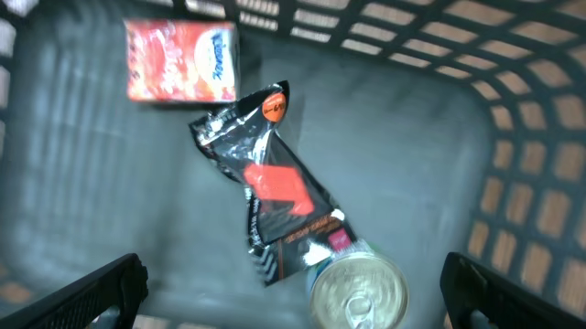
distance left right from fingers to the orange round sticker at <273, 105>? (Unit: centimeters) 1.3 centimeters left, more or less.
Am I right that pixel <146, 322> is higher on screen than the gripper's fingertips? No.
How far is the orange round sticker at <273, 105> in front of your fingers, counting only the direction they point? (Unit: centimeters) It's 13.0 centimeters.
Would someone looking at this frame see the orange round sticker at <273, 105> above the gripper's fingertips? Yes.
